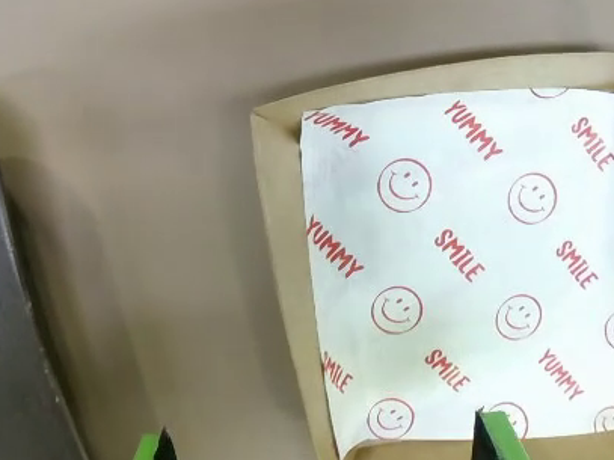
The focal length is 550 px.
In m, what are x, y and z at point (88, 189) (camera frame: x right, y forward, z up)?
(-0.077, 0.182, 0.015)

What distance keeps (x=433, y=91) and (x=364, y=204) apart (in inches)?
1.73

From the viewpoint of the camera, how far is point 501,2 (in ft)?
0.540

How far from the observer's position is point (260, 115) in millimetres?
162

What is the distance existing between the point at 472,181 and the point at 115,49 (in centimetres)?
12.8

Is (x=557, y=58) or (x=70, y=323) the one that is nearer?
(x=557, y=58)

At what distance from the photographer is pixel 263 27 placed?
169 mm

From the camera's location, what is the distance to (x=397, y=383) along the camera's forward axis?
19.4cm

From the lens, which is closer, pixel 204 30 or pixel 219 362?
pixel 204 30

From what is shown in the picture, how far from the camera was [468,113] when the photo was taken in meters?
0.169

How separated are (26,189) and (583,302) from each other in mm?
209

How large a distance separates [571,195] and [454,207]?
42mm

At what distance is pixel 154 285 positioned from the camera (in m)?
0.189

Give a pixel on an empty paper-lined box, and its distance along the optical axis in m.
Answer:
[481,279], 0.183 m

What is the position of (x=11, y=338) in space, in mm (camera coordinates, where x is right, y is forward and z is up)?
(-115, 188, -40)

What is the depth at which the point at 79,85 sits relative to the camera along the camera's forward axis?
0.174 m

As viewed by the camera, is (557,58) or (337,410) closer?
(557,58)

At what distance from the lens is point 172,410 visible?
201mm
